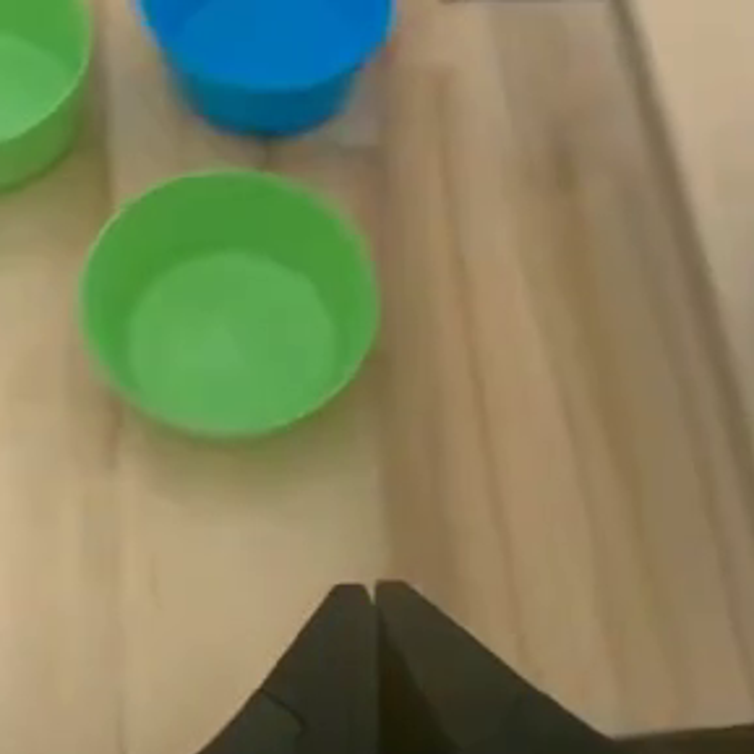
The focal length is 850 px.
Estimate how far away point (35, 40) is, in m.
0.413
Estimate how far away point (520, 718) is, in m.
0.069
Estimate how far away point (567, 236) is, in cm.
41.1
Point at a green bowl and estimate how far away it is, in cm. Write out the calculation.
Location: (230, 290)
Edge pixels: (82, 305), (377, 305)
Apparent size = 377 - 82 = 295 px
True size: about 12.0 cm
Depth = focal length * true size / apparent size = 850 * 12.0 / 295 = 34.6 cm
